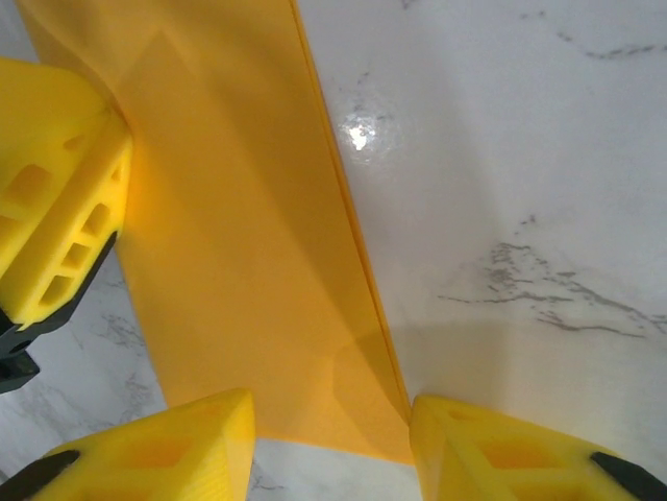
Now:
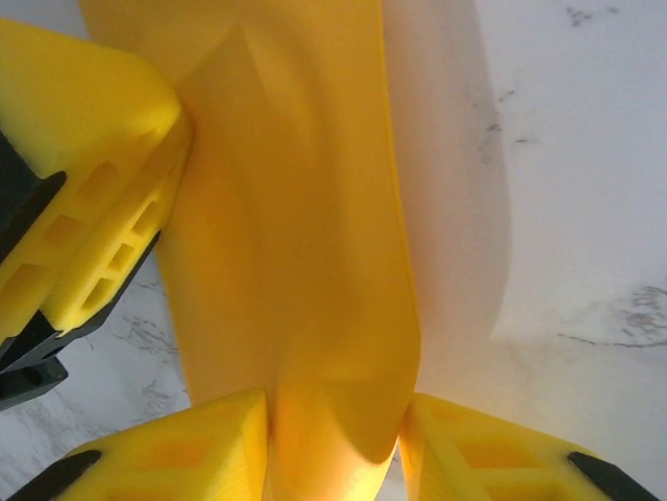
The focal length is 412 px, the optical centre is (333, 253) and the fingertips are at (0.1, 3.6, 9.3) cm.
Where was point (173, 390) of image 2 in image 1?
[149, 381]
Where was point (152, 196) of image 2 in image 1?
[98, 198]
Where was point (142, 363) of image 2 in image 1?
[120, 357]
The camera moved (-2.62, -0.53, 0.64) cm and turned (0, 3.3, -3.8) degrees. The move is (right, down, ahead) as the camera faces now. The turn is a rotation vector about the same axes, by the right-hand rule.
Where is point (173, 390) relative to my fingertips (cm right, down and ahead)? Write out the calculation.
Match in image 1: (149, 381)
Lens distortion: small
Without the rotation = (149, 381) rotated by (0, -3.3, 3.8) degrees = (111, 371)
Parallax in x = 111 − 173 = -62 px
Pixels from centre = 111 − 333 = -222 px
Depth = (focal length × move right − pixels from centre × move ahead) / parallax = (412 × (-2.62) − (-222) × 0.64) / (-62) = (-1079.44 − (-142.08)) / (-62) = -937.36 / (-62) = 15.1 cm
Right of the camera = (x − centre x) × depth / focal length = (173 − 333) × 15.1 / 412 = -5.9 cm
Down from the camera = (y − centre y) × depth / focal length = (390 − 253) × 15.1 / 412 = 5.0 cm
From the fingertips = (right, down, depth) − fingertips = (-5.9, 5.0, 15.1) − (0.1, 3.6, 9.3) = (-6.0, 1.4, 5.8) cm
Between the fingers? no
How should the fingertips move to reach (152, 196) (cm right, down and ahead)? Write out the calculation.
Match in image 1: (98, 198)
Lens distortion: small
Without the rotation = (98, 198) rotated by (0, -3.3, 3.8) degrees = (70, 179)
Parallax in x = 70 − 152 = -82 px
Pixels from centre = 70 − 333 = -263 px
Depth = (focal length × move right − pixels from centre × move ahead) / parallax = (412 × (-2.62) − (-263) × 0.64) / (-82) = (-1079.44 − (-168.32)) / (-82) = -911.12 / (-82) = 11.1 cm
Right of the camera = (x − centre x) × depth / focal length = (152 − 333) × 11.1 / 412 = -4.9 cm
Down from the camera = (y − centre y) × depth / focal length = (196 − 253) × 11.1 / 412 = -1.5 cm
From the fingertips = (right, down, depth) − fingertips = (-4.9, -1.5, 11.1) − (0.1, 3.6, 9.3) = (-5.0, -5.1, 1.8) cm
Between the fingers? no
